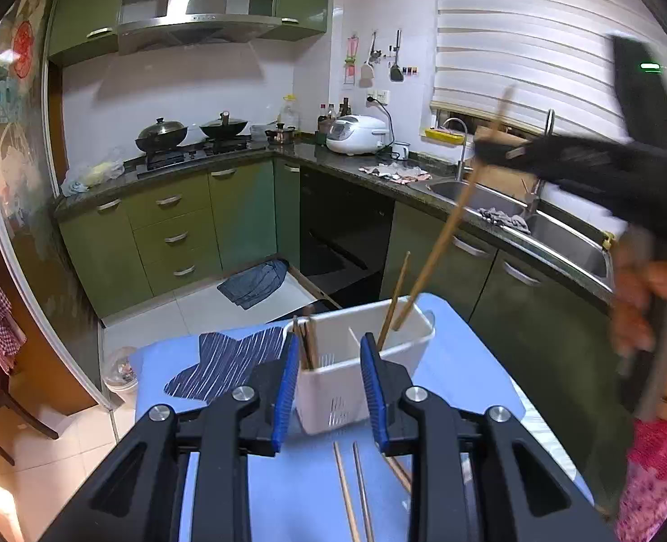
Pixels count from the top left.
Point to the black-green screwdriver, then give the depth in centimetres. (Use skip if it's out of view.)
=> skip
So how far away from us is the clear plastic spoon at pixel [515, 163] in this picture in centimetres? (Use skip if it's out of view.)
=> skip
